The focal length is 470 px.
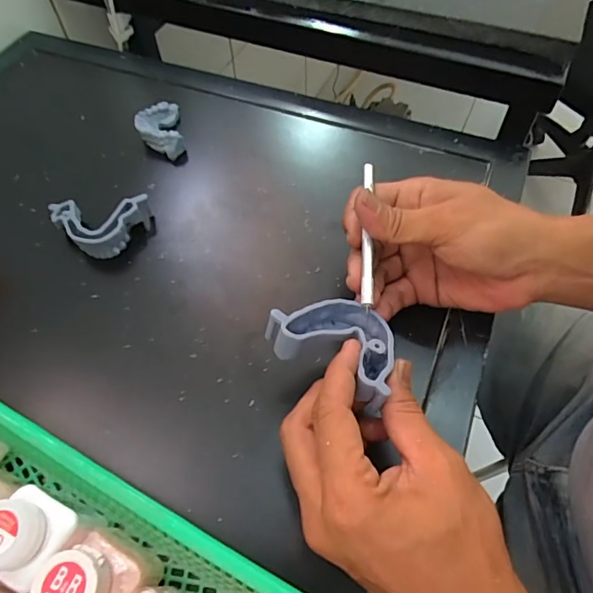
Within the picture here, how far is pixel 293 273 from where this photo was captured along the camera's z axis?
378 mm

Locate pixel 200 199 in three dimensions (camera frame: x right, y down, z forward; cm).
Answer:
(-8.6, -8.7, 42.3)

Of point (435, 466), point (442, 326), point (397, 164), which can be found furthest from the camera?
point (397, 164)

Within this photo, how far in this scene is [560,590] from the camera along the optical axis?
0.36 m

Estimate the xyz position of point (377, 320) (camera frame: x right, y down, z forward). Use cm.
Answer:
(5.0, 1.5, 29.3)

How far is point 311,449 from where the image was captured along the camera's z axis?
24.9 centimetres

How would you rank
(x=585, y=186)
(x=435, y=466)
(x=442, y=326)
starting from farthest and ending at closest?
(x=585, y=186) → (x=442, y=326) → (x=435, y=466)

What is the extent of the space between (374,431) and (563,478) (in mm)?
203

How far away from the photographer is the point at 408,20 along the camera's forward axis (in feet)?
1.52

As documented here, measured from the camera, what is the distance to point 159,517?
0.24 metres

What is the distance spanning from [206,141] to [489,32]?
289 millimetres

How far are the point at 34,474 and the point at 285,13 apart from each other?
0.48 metres

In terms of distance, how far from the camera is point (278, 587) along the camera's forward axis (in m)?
0.22

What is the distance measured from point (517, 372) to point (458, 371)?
205 mm

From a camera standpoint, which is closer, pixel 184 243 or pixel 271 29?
pixel 184 243

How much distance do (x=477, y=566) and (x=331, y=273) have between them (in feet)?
0.74

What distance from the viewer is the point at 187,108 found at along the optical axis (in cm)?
49.2

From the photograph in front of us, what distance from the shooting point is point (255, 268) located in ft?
1.26

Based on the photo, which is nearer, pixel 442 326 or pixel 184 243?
pixel 442 326

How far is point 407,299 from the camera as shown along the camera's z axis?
1.119 feet

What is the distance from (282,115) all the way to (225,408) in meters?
0.40

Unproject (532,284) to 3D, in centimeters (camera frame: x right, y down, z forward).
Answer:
(15.3, -0.8, 30.6)

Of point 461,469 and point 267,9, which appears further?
point 267,9
